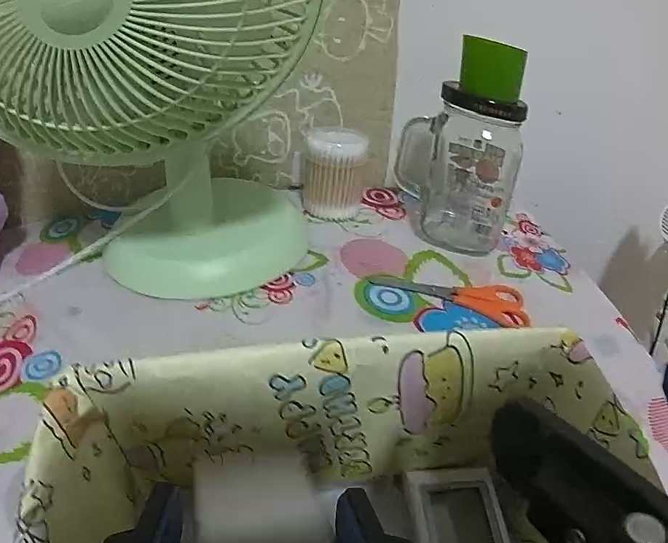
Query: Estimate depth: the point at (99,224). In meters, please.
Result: 0.39 meters
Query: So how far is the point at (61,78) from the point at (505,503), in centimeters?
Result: 29 centimeters
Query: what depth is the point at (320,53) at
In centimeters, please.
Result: 40 centimeters
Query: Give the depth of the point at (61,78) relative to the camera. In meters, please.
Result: 0.17 meters
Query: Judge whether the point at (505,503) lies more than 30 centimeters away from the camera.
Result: no
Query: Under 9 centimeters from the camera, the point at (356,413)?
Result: no
